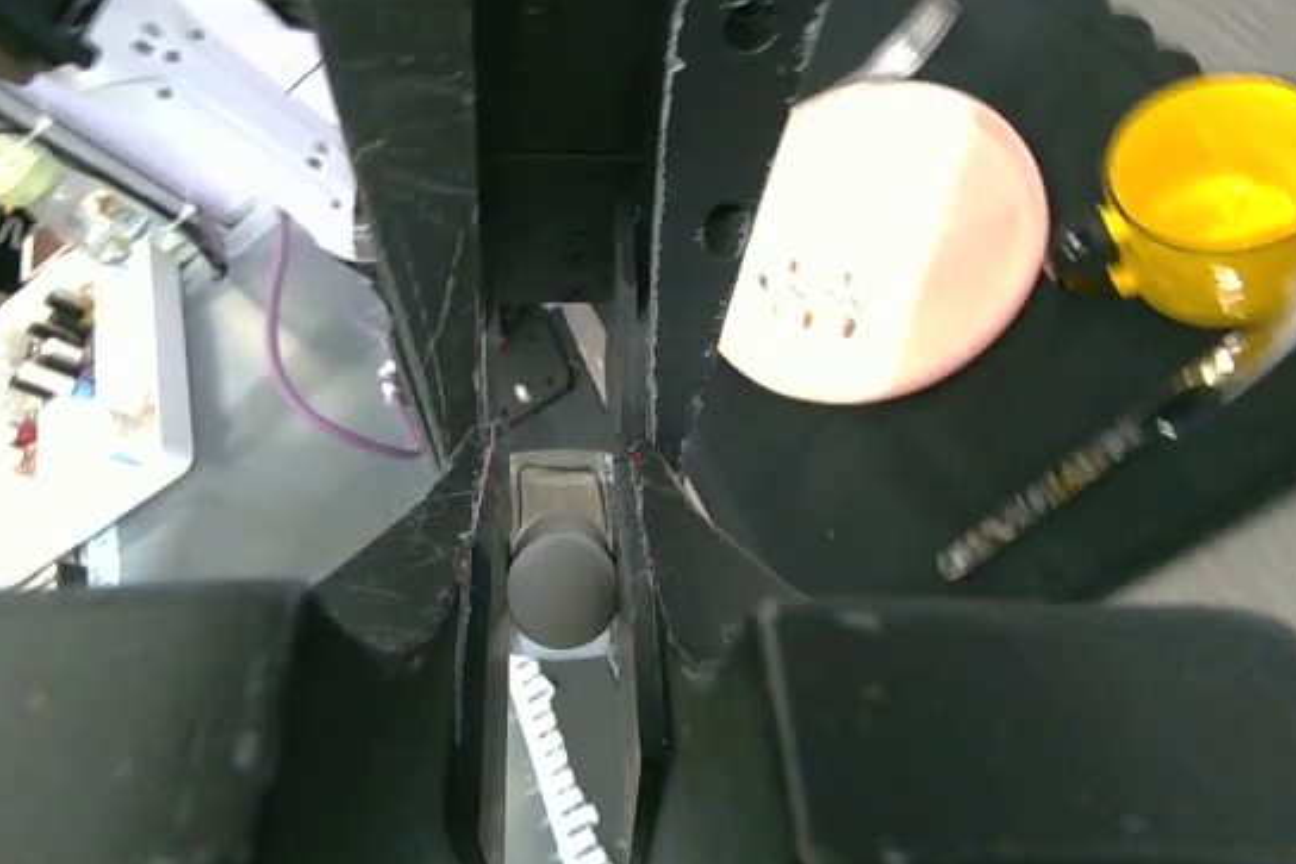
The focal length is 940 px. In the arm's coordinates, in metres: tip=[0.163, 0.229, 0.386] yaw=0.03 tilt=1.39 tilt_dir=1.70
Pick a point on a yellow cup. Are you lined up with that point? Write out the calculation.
Yellow cup: pixel (1223, 205)
Spot straight below the gripper: (964, 698)
Gap right in the image: about 0.162 m
Gap up in the image: about 0.217 m
Image right, in the arm's axes = (cos(yaw), sin(yaw)) = (cos(0.03), sin(0.03)) = (1.000, 0.030)
Image up, in the arm's axes = (-sin(yaw), cos(yaw)) = (-0.030, 1.000)
Move = gap right * image right + gap up * image up = 0.162 * (1.000, 0.030) + 0.217 * (-0.030, 1.000) = (0.155, 0.222) m
Goal = tip + move = (0.163, 0.229) + (0.155, 0.222) = (0.318, 0.451) m
Distance to move = sqrt(0.155^2 + 0.222^2) = 0.271 m
Lined up (within 0.02 m)? 0.271 >= 0.02, so no
